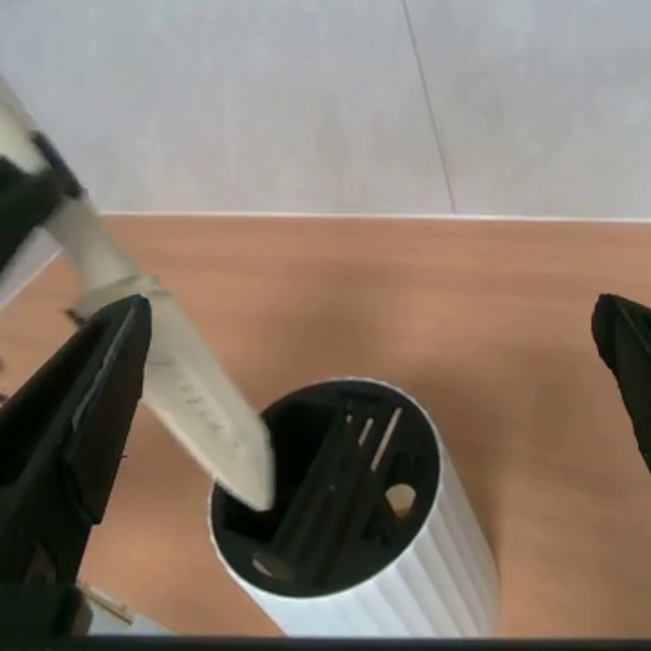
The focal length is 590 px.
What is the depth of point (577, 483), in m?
0.475
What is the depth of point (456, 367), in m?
0.611
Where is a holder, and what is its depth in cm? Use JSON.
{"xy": [362, 534], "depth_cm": 32.6}
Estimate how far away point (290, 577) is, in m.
0.307
